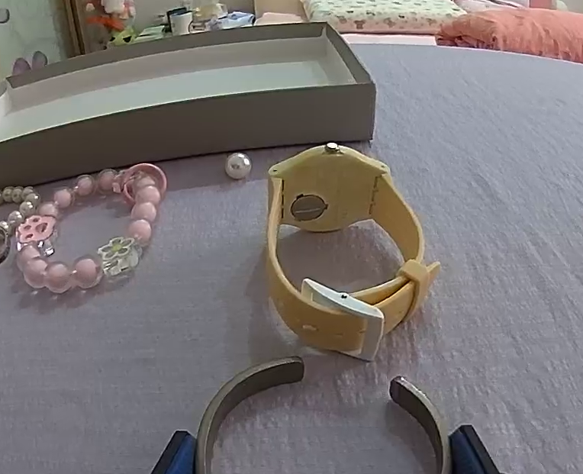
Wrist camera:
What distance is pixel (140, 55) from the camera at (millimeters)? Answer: 412
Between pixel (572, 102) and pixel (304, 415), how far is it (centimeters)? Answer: 37
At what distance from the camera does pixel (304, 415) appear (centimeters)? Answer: 13
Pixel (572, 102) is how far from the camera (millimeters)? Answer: 347
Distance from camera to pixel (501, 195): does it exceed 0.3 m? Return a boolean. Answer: false
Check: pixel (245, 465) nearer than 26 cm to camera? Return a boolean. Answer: true
